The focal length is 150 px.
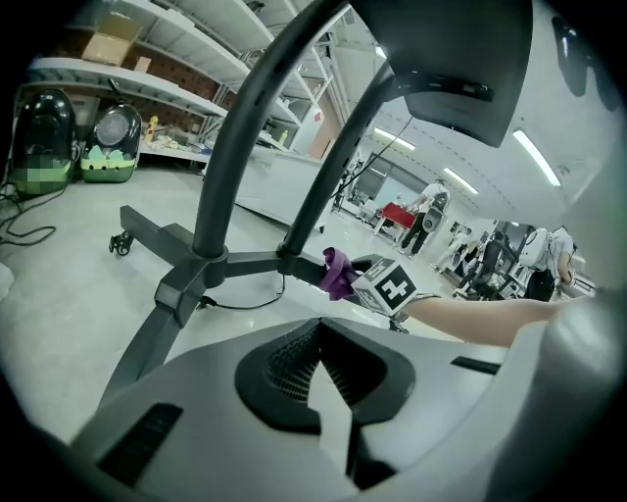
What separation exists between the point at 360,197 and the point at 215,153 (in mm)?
6039

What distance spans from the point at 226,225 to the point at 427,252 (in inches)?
229.03

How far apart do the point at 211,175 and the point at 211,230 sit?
0.254 feet

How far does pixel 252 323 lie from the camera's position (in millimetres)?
291

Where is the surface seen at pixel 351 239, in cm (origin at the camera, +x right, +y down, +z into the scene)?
(36.2, -6.9, 151.4)

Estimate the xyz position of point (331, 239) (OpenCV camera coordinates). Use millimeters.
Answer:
(121, -52, 1165)

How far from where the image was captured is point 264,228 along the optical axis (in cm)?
72.7

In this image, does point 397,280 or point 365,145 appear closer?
point 397,280

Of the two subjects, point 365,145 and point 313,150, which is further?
point 365,145

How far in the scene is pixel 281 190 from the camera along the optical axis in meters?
0.755

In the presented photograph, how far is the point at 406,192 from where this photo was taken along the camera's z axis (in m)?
5.028

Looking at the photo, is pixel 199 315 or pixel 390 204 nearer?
pixel 199 315

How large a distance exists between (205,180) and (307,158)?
622 millimetres

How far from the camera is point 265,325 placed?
304 mm

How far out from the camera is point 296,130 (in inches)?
72.90

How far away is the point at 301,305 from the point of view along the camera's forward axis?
0.409 m

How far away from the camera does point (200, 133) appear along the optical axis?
1.179 metres
